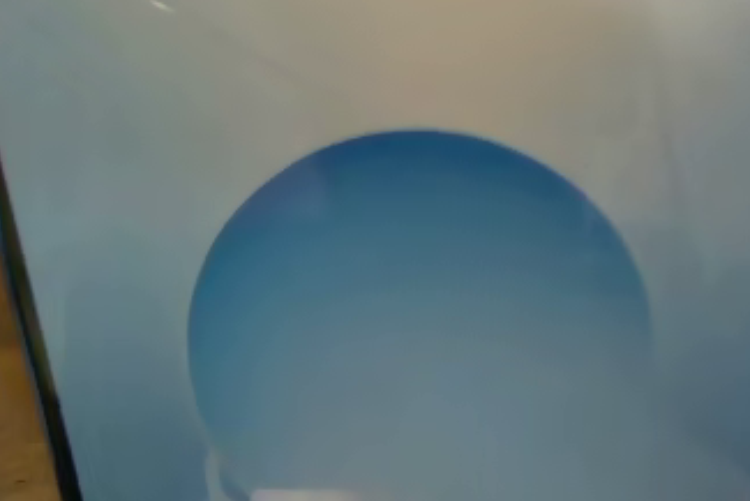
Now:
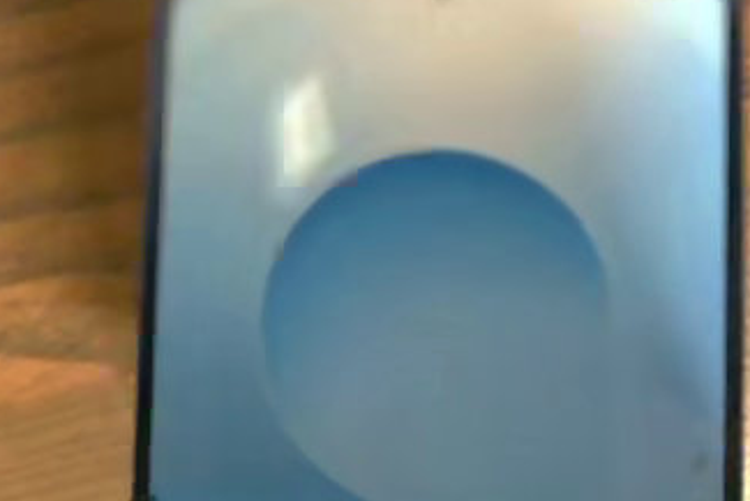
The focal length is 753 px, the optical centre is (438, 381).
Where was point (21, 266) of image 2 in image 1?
out of view
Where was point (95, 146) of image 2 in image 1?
out of view
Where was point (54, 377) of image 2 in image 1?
out of view
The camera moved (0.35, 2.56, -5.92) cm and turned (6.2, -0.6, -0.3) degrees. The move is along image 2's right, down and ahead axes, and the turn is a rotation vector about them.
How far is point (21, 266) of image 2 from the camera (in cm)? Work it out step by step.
Match in image 1: out of view, so can't triangulate
Depth by eye ≈ 13.8 cm
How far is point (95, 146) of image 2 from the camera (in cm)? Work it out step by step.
Match in image 1: out of view, so can't triangulate
Depth by eye ≈ 13.1 cm
